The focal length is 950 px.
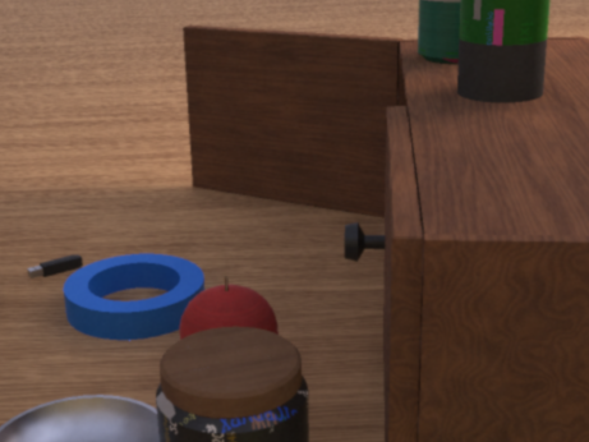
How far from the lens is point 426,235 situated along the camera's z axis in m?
0.440

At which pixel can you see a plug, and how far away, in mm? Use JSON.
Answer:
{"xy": [55, 266], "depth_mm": 850}

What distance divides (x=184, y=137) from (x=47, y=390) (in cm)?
64.4

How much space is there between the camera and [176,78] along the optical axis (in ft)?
5.272

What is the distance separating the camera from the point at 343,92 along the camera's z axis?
0.939 m

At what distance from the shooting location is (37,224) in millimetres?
974

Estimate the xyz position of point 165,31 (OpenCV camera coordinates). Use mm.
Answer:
(-280, -412, 2053)

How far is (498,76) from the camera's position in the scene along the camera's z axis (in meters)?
0.660

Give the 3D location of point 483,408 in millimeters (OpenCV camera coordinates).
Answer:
(91, 90, 464)

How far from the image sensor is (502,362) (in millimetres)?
454

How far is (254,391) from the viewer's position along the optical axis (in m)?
0.474

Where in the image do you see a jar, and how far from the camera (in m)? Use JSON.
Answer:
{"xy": [234, 429], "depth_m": 0.475}

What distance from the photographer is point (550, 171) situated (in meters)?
0.523
